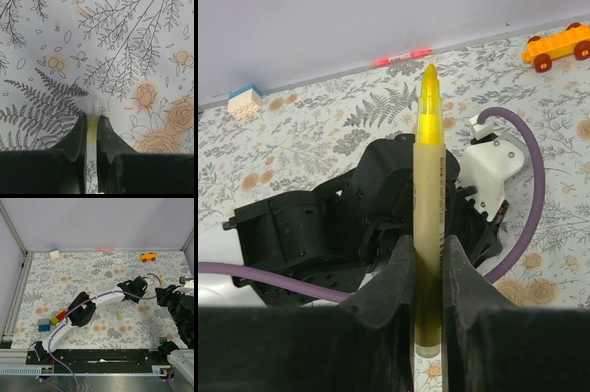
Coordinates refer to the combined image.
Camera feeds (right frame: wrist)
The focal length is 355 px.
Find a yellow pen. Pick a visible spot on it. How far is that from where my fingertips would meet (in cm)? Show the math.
Where the fingertips would meet: pixel (429, 243), depth ≈ 14.9 cm
Yellow pen: pixel (428, 189), depth ≈ 11.7 cm
Forward = object depth − fingertip depth = 11.7 − 14.9 = -3.2 cm
Right of the fingertips ≈ 0.0 cm
Down from the fingertips ≈ -2.2 cm
Total distance = √(forward² + right² + down²) = √((-3.2)² + 0.0² + (-2.2)²) = 3.9 cm
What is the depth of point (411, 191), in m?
0.252
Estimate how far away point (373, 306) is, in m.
0.077
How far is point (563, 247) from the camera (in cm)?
43.0
